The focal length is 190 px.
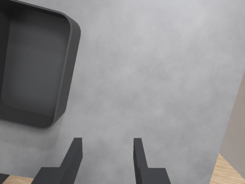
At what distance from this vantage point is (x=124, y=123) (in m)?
0.328

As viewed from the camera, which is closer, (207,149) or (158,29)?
(158,29)

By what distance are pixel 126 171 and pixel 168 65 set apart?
0.203 meters

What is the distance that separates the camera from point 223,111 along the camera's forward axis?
1.069ft

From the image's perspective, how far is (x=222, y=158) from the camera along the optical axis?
3.820 feet

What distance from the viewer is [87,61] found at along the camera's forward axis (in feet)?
1.007

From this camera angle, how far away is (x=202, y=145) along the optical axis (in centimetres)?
33.8

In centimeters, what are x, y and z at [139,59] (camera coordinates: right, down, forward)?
(2.7, -5.4, 30.7)

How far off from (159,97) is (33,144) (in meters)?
0.235

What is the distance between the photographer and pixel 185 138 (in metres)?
0.335

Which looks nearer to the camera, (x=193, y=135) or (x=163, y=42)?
(x=163, y=42)

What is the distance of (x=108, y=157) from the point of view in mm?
341

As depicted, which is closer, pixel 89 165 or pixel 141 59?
pixel 141 59

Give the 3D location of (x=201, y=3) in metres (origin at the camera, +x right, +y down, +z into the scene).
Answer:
(0.121, -0.135, 0.291)

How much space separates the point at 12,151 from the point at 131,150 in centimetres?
21.3

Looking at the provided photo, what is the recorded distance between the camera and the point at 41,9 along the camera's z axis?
0.248 metres

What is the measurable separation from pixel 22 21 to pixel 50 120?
0.159m
